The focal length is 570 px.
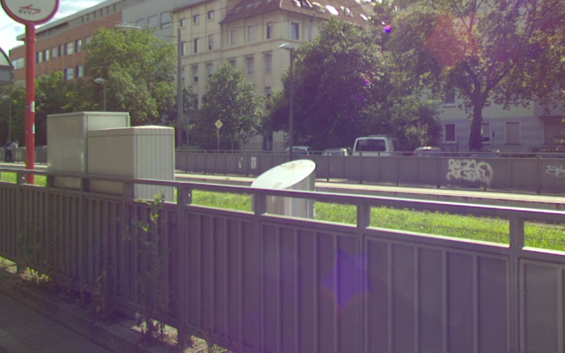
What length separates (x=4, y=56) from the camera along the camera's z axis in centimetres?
1054

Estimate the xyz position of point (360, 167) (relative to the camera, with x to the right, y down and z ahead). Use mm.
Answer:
(2436, -264, 17480)

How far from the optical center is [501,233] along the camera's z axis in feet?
29.9

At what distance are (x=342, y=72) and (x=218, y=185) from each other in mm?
29761

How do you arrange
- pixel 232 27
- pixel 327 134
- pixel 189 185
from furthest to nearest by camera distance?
pixel 232 27
pixel 327 134
pixel 189 185

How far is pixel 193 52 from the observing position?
71.0m

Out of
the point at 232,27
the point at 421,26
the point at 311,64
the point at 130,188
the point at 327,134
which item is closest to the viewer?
the point at 130,188

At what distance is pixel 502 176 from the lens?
13.9 m

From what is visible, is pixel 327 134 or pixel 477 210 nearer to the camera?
pixel 477 210

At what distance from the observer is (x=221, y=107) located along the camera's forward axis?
123 ft

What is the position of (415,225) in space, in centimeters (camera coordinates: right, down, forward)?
(245, 87, 1040)

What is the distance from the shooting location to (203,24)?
68.7 meters

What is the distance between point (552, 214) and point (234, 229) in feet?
19.7

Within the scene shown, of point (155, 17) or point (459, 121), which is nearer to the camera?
point (459, 121)

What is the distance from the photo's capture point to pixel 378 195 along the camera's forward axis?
45.4 ft

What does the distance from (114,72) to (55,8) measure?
44515 millimetres

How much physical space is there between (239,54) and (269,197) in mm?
49211

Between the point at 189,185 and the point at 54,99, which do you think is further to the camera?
the point at 54,99

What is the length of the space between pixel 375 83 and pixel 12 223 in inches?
1271

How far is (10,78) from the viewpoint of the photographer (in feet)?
34.8

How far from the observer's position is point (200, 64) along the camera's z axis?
6919 cm

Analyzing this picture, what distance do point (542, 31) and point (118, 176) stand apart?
24730 mm

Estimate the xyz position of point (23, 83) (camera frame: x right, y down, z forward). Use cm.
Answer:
(-257, -91, 593)
